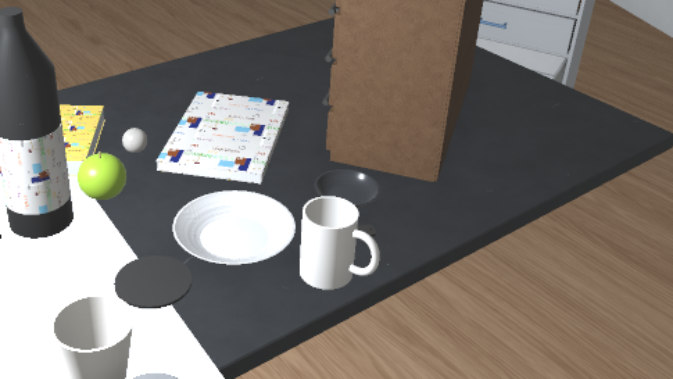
Distance of the bottle at pixel (27, 131) from the lens?
A. 1.88 m B. 0.96 m C. 0.49 m D. 0.25 m
Answer:
B
If you measured straight from the cup at pixel (92, 332) to the bottle at pixel (27, 131) with a ruler, what would you get?
A. 1.13 m B. 0.56 m C. 0.27 m D. 2.30 m
Answer:
C
If I'm looking through this camera, how far away is the cup at pixel (92, 332)?
A. 1.86 m B. 0.87 m
Answer:
B
Along the viewing direction, how far away is the coaster at pixel (153, 282)?
A. 1.43 m B. 2.05 m C. 0.99 m D. 0.69 m
Answer:
C
Which is nearer in depth, pixel (344, 214) or pixel (357, 133)?
A. pixel (357, 133) B. pixel (344, 214)
Answer:
B
Estimate, in the real 3D scene, the distance from the coaster at pixel (153, 282) to pixel (344, 214).
A. 0.26 m B. 0.56 m
Answer:
A
Looking at this photo, what's the depth of pixel (131, 147)?
A. 0.65 m B. 1.23 m
Answer:
B
